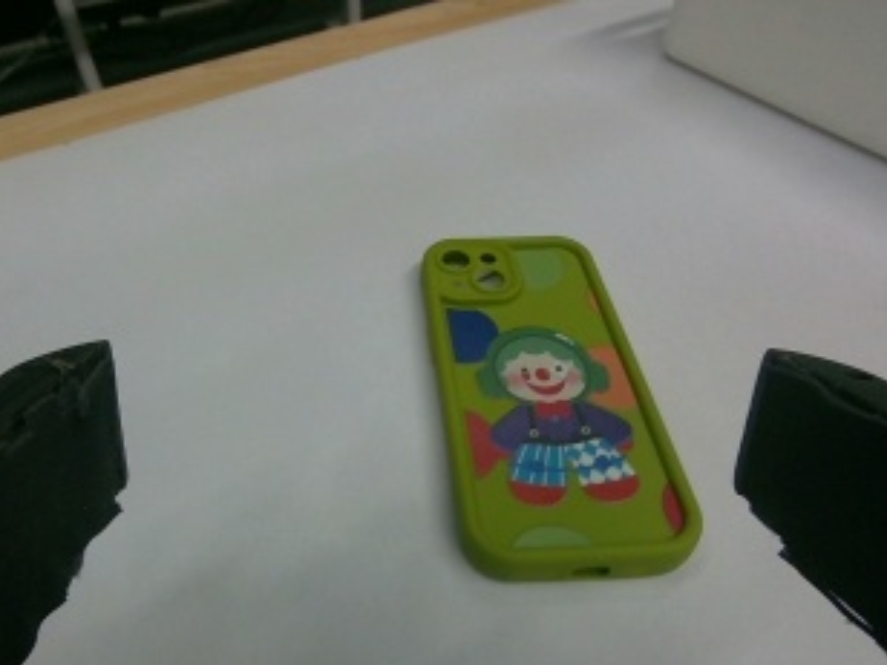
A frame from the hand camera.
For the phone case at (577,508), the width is 8 centimeters.
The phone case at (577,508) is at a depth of 20 centimeters.
